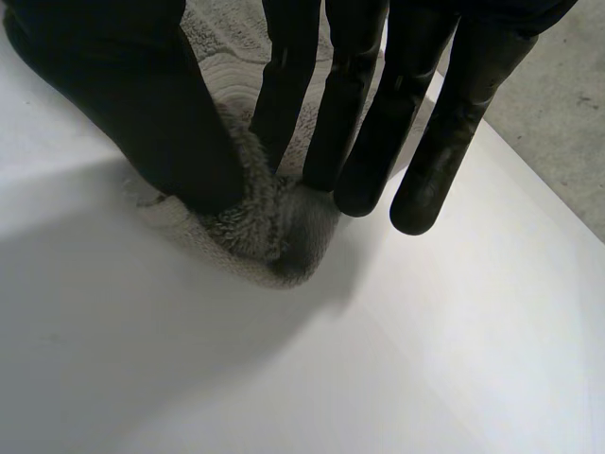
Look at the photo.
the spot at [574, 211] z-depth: 56.4 cm.
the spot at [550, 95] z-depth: 53.4 cm.
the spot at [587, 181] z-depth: 54.4 cm.
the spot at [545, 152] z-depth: 56.0 cm.
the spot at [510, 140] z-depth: 58.0 cm.
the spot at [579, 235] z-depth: 47.5 cm.
